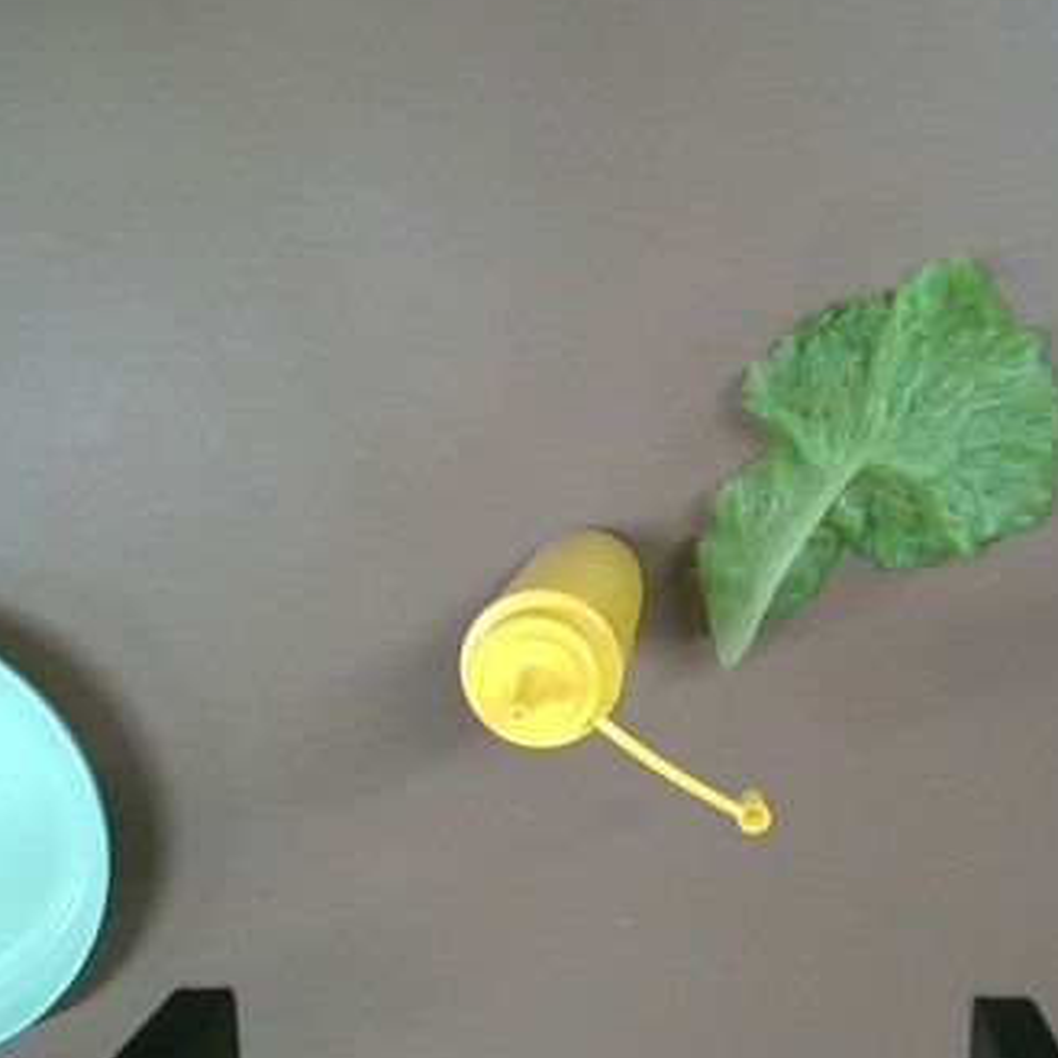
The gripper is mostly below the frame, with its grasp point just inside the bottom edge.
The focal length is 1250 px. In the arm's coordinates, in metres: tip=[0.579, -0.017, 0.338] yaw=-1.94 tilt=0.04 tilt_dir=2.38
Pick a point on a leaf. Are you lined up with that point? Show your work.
Leaf: pixel (908, 404)
Spot straight below the gripper: (677, 588)
Error right in the picture: about 0.089 m
Error up in the picture: about 0.073 m
Picture right, in the arm's axes = (cos(yaw), sin(yaw)) = (cos(-1.94), sin(-1.94)) = (-0.361, -0.933)
Picture up, in the arm's axes = (-sin(yaw), cos(yaw)) = (0.933, -0.361)
Move = error right * picture right + error up * picture up = 0.089 * (-0.361, -0.933) + 0.073 * (0.933, -0.361) = (0.036, -0.109) m
New position = tip + move = (0.579, -0.017) + (0.036, -0.109) = (0.615, -0.126) m
Distance to move = sqrt(0.036^2 + (-0.109)^2) = 0.115 m
Lined up (within 0.02 m)? 0.115 >= 0.02, so no
